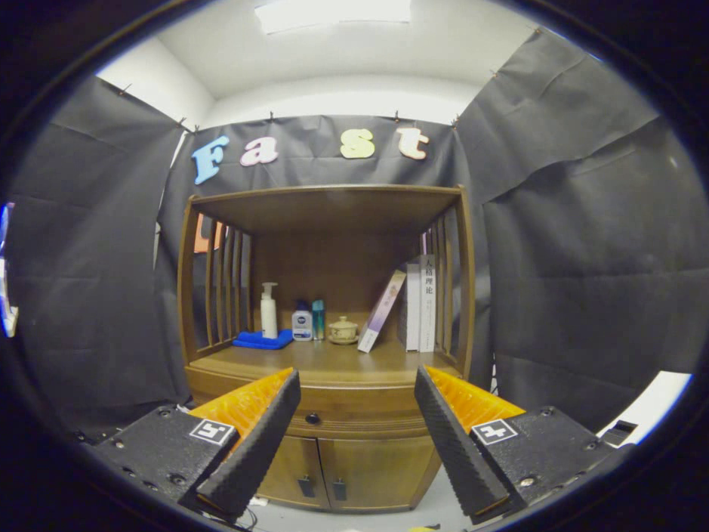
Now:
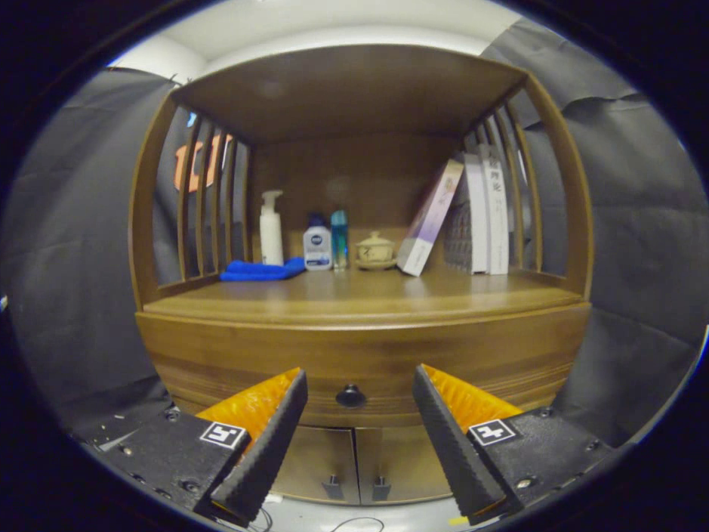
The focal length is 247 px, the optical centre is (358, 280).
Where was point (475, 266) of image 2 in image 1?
[409, 346]
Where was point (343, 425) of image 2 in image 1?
[312, 436]
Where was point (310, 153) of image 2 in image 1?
[299, 247]
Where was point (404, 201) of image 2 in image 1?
[367, 291]
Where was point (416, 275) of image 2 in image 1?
[366, 352]
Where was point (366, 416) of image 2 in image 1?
[326, 431]
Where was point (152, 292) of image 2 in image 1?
[194, 354]
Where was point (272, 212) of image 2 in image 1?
[269, 298]
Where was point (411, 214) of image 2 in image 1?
[371, 303]
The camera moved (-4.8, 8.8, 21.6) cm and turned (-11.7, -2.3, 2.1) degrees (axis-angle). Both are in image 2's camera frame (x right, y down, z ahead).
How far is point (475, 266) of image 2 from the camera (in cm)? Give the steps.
Match in image 1: (409, 346)
Lens distortion: too large to triangulate
Depth ~ 39.3 cm
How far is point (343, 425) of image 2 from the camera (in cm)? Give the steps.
Match in image 1: (312, 436)
Lens distortion: too large to triangulate
Depth ~ 21.6 cm
